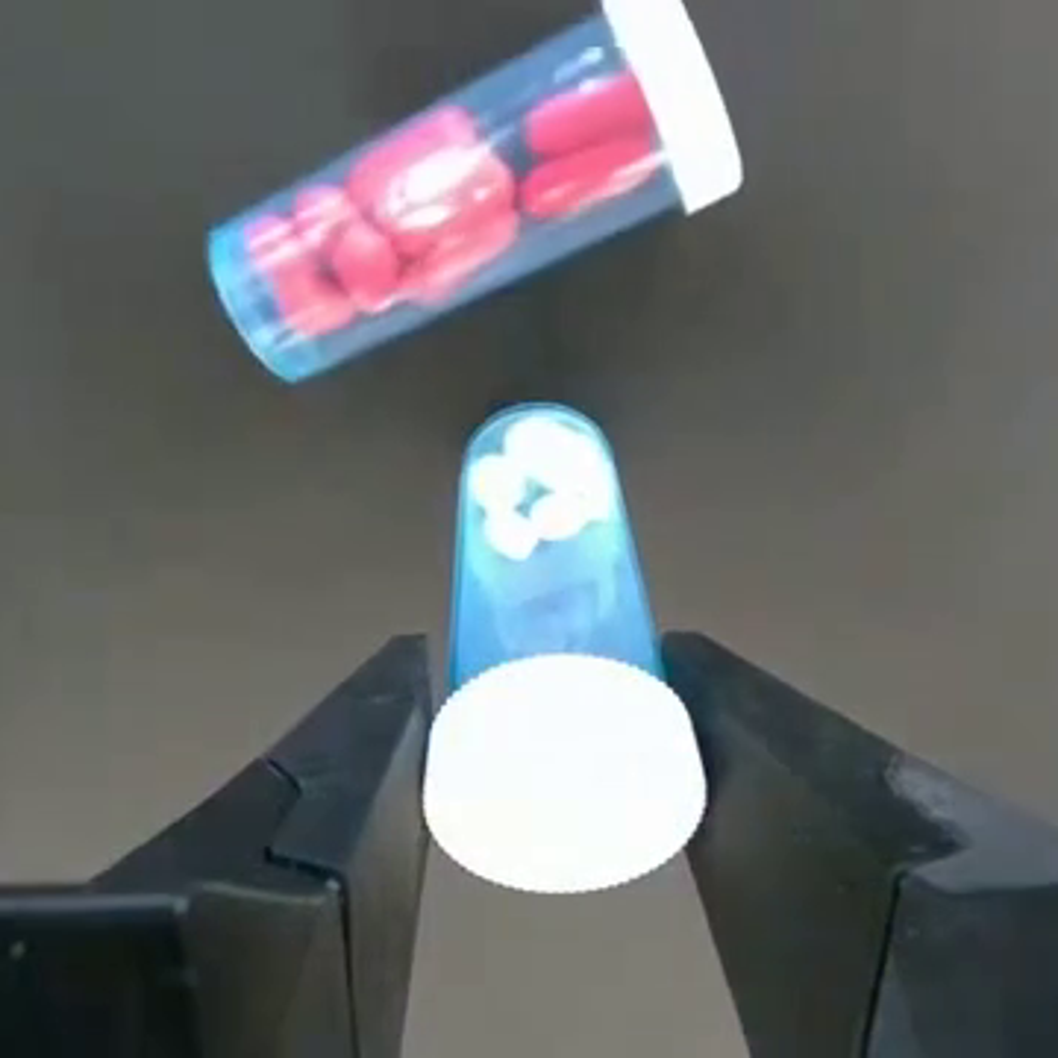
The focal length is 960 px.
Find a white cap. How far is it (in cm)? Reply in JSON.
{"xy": [565, 780], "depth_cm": 8.7}
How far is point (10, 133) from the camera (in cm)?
13.2
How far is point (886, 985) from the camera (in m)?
0.060
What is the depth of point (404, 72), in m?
0.126
